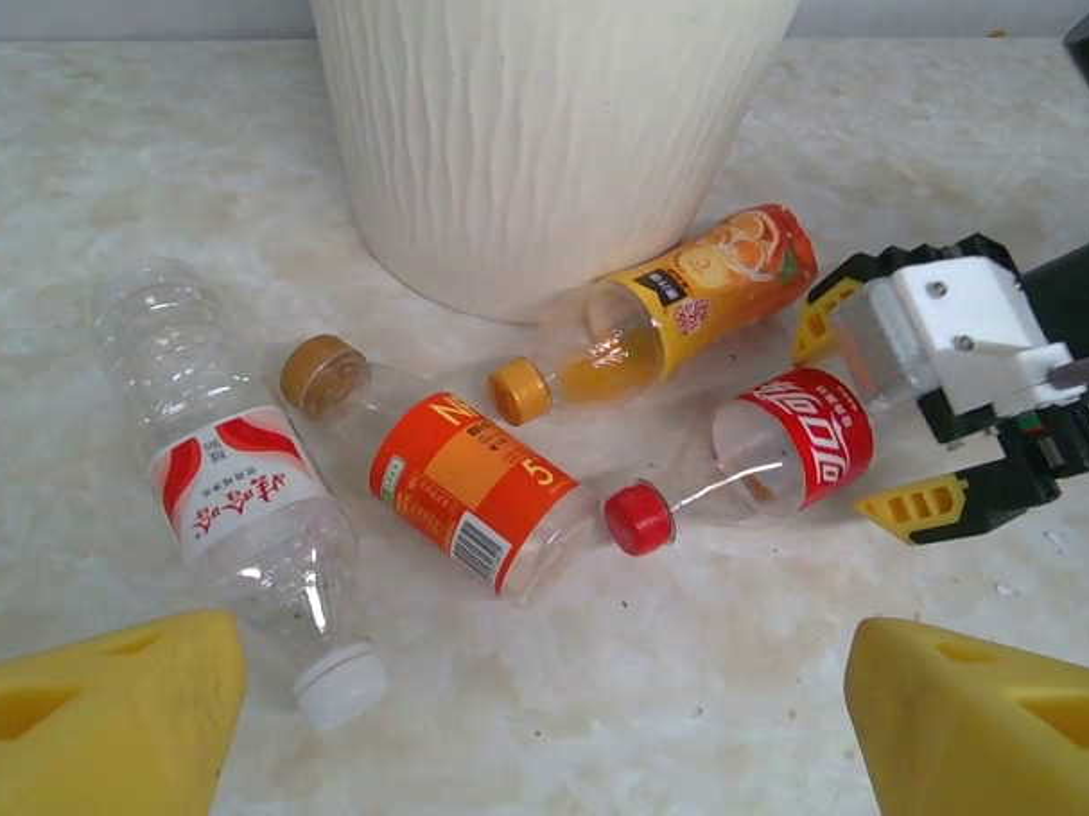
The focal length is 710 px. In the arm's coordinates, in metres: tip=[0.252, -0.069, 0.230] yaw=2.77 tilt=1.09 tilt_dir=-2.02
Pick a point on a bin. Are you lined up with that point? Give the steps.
Bin: at (553, 135)
Going straight down, the gripper lands at: (459, 813)
Offset right in the image ≈ 0.016 m
Offset up in the image ≈ 0.236 m
Image right, in the arm's axes = (cos(yaw), sin(yaw)) = (cos(2.77), sin(2.77)) = (-0.932, 0.363)
Image up, in the arm's axes = (-sin(yaw), cos(yaw)) = (-0.363, -0.932)
Move = offset right × image right + offset up × image up = 0.016 × (-0.932, 0.363) + 0.236 × (-0.363, -0.932) = (-0.101, -0.214) m
Target = tip + move = (0.252, -0.069) + (-0.101, -0.214) = (0.151, -0.283) m
Distance to move = √((-0.101)² + (-0.214)²) = 0.237 m
Lined up (within 0.02 m)? 0.237 ≥ 0.02, so no
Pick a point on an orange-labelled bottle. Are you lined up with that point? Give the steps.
Orange-labelled bottle: at (463, 494)
Going straight down, the gripper lands at: (459, 813)
Offset right in the image ≈ -0.008 m
Offset up in the image ≈ 0.106 m
Image right, in the arm's axes = (cos(yaw), sin(yaw)) = (cos(2.77), sin(2.77)) = (-0.932, 0.363)
Image up, in the arm's axes = (-sin(yaw), cos(yaw)) = (-0.363, -0.932)
Move = offset right × image right + offset up × image up = -0.008 × (-0.932, 0.363) + 0.106 × (-0.363, -0.932) = (-0.031, -0.102) m
Target = tip + move = (0.252, -0.069) + (-0.031, -0.102) = (0.221, -0.171) m
Distance to move = √((-0.031)² + (-0.102)²) = 0.107 m
Lined up (within 0.02 m)? 0.107 ≥ 0.02, so no
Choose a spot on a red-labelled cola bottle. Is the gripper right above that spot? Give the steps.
Red-labelled cola bottle: at (786, 449)
Going straight down, the gripper lands at: (459, 813)
Offset right in the image ≈ 0.133 m
Offset up in the image ≈ 0.136 m
Image right, in the arm's axes = (cos(yaw), sin(yaw)) = (cos(2.77), sin(2.77)) = (-0.932, 0.363)
Image up, in the arm's axes = (-sin(yaw), cos(yaw)) = (-0.363, -0.932)
Move = offset right × image right + offset up × image up = 0.133 × (-0.932, 0.363) + 0.136 × (-0.363, -0.932) = (-0.173, -0.078) m
Target = tip + move = (0.252, -0.069) + (-0.173, -0.078) = (0.079, -0.147) m
Distance to move = √((-0.173)² + (-0.078)²) = 0.190 m
Lined up (within 0.02 m)? 0.190 ≥ 0.02, so no
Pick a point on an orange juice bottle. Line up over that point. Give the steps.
Orange juice bottle: at (688, 305)
Going straight down, the gripper lands at: (459, 813)
Offset right in the image ≈ 0.098 m
Offset up in the image ≈ 0.220 m
Image right, in the arm's axes = (cos(yaw), sin(yaw)) = (cos(2.77), sin(2.77)) = (-0.932, 0.363)
Image up, in the arm's axes = (-sin(yaw), cos(yaw)) = (-0.363, -0.932)
Move = offset right × image right + offset up × image up = 0.098 × (-0.932, 0.363) + 0.220 × (-0.363, -0.932) = (-0.171, -0.169) m
Target = tip + move = (0.252, -0.069) + (-0.171, -0.169) = (0.081, -0.238) m
Distance to move = √((-0.171)² + (-0.169)²) = 0.240 m
Lined up before the move (within 0.02 m)? 0.240 ≥ 0.02, so no
